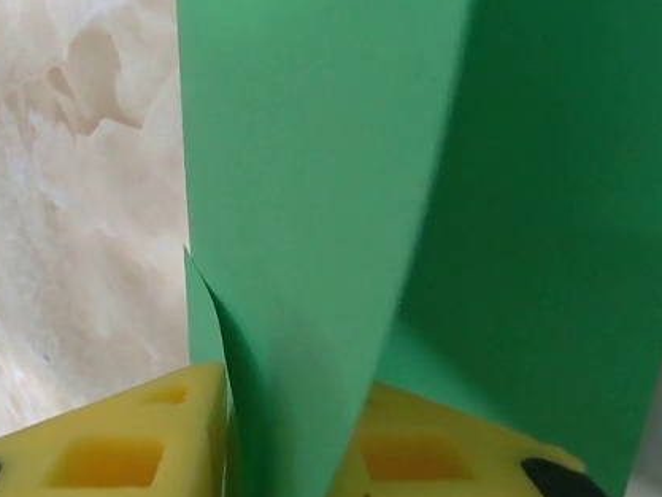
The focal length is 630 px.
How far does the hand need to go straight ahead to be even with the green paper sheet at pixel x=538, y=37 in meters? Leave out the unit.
0.009
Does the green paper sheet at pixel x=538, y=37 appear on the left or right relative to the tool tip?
right
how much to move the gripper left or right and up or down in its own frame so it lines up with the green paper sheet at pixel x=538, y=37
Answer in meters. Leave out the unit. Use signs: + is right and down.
(0.035, -0.052)
